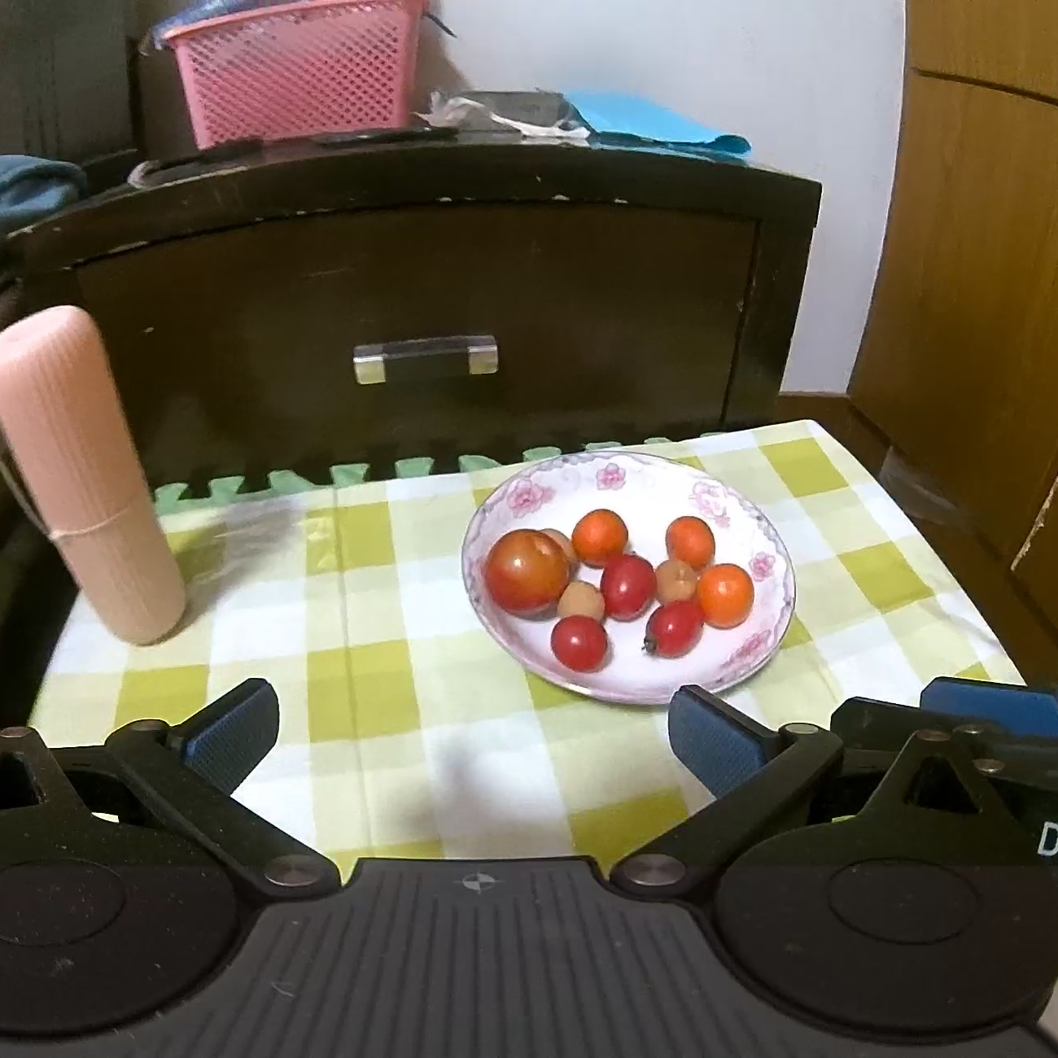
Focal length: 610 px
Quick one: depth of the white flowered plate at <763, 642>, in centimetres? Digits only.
28.0

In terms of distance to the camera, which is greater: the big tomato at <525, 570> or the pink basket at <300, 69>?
pink basket

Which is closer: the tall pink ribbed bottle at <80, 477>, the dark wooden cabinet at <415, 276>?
tall pink ribbed bottle

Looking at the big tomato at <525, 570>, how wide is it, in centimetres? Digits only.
4.2

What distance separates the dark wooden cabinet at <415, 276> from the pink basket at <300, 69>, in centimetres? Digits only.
30.2

